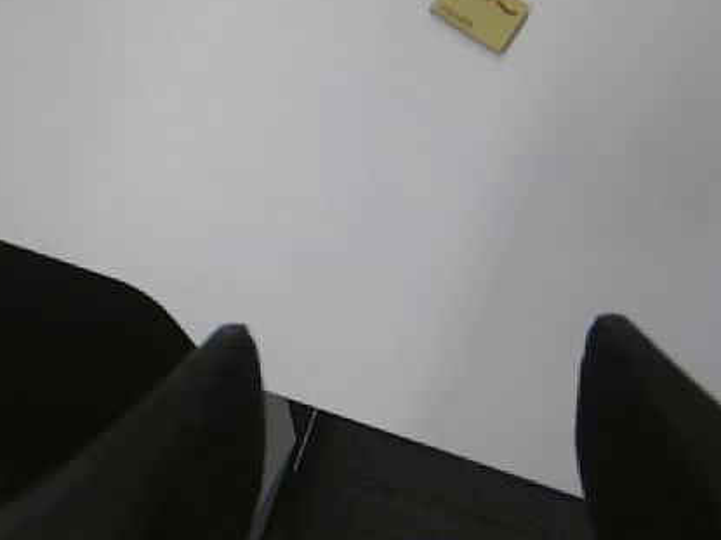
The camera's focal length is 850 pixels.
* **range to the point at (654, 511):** 9.1 cm
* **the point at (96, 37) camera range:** 33.0 cm
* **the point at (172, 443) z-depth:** 8.9 cm
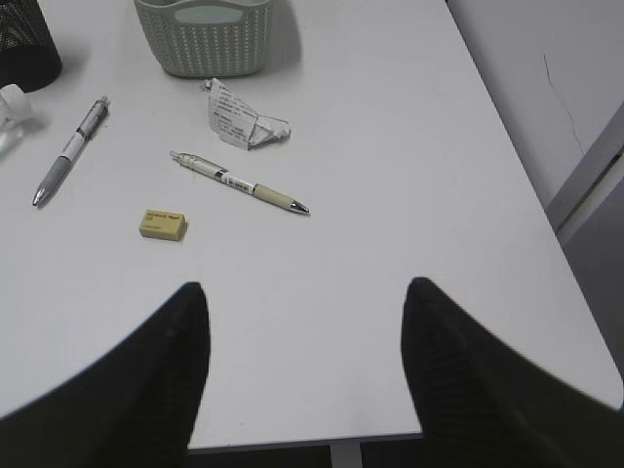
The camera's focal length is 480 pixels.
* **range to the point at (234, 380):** 33.3 cm
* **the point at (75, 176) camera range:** 43.7 cm
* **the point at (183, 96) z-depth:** 51.4 cm
